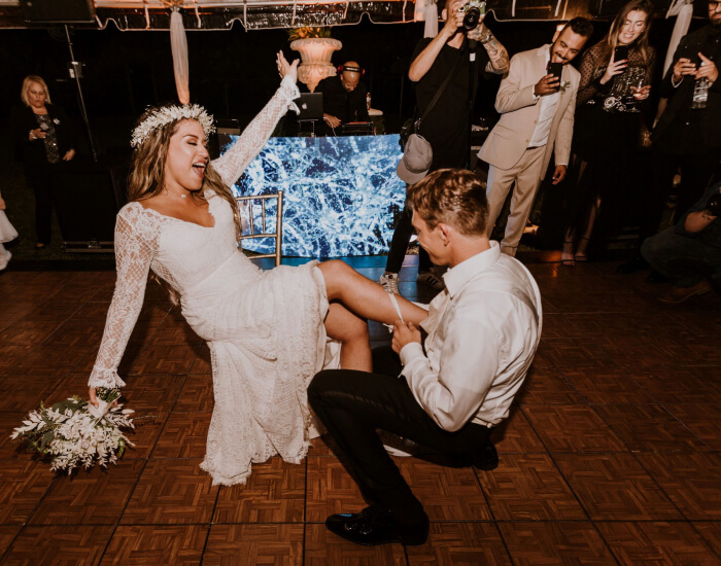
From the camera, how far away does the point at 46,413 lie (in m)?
1.93

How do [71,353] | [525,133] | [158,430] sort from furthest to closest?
[525,133] → [71,353] → [158,430]

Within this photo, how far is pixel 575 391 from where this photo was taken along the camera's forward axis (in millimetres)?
2562

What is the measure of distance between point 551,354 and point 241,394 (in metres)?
1.87

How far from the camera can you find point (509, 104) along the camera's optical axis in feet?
11.2

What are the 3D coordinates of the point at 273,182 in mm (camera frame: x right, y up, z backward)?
(-745, 860, -4180)

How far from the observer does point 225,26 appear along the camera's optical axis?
597 cm

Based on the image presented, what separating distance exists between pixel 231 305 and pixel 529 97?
2.56 meters

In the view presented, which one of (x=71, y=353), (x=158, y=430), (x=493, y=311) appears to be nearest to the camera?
(x=493, y=311)

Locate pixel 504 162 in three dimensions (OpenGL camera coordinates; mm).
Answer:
(1045, 881, -3553)

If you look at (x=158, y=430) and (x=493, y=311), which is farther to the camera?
(x=158, y=430)

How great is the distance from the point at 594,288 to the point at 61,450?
11.8 feet

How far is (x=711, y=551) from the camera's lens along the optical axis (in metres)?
1.69

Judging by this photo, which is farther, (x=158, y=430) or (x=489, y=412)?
(x=158, y=430)

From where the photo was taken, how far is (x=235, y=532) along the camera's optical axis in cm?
176

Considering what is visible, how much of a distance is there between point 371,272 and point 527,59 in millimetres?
1935

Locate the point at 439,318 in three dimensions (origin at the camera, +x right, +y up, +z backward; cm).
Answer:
(28, -12, -171)

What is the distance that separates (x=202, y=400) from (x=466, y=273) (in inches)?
64.7

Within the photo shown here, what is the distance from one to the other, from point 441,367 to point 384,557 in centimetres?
80

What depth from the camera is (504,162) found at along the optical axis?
3.55 meters

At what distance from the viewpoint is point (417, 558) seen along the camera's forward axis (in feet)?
5.48

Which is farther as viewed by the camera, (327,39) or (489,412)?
(327,39)

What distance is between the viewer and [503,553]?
5.54 feet
